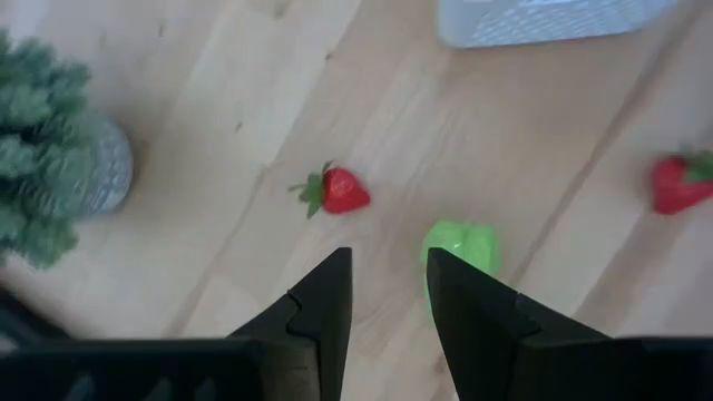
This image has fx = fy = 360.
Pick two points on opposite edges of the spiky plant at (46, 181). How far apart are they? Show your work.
Real size ≈ 13.8 cm
Edge pixels: (46, 45), (46, 266)
Size in the image = 266 − 45 = 221 px
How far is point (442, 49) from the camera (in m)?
0.245
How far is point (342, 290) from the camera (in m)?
0.081
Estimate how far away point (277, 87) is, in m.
0.265
